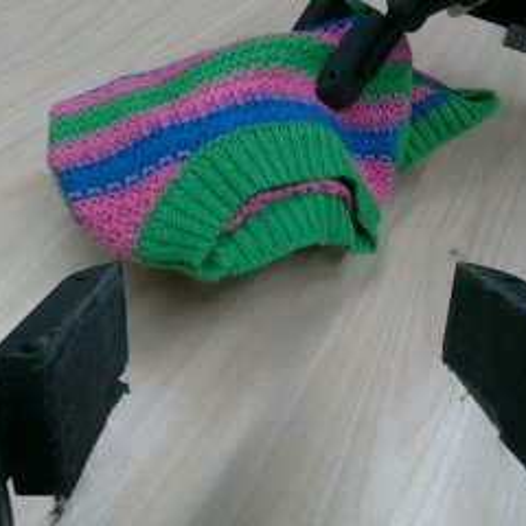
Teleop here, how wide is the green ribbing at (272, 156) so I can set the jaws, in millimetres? About 47 millimetres across.
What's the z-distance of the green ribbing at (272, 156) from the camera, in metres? It's 0.166 metres away.
